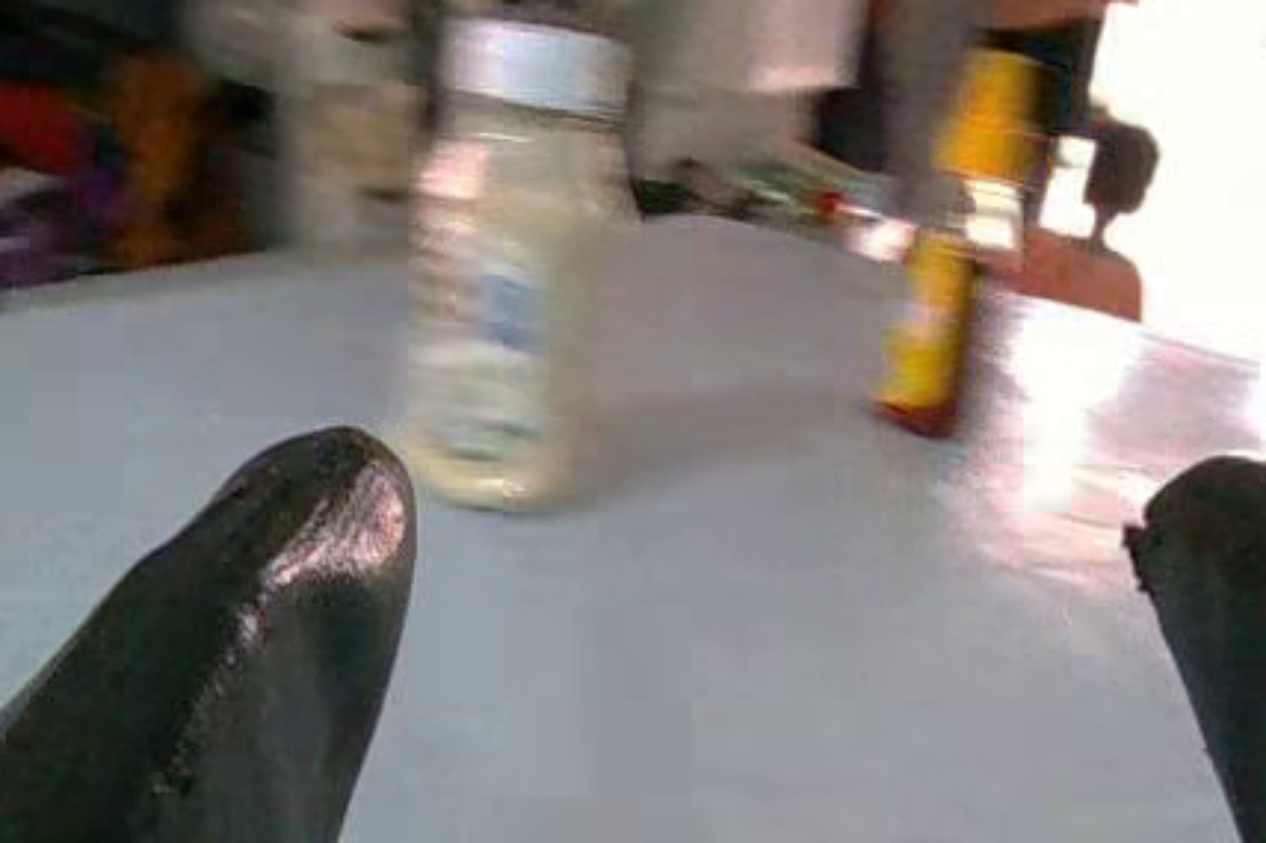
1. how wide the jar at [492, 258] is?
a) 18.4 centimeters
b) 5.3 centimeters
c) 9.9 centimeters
b
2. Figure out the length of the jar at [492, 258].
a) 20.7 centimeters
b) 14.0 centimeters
b
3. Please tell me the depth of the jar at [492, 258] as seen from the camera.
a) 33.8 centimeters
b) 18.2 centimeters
a
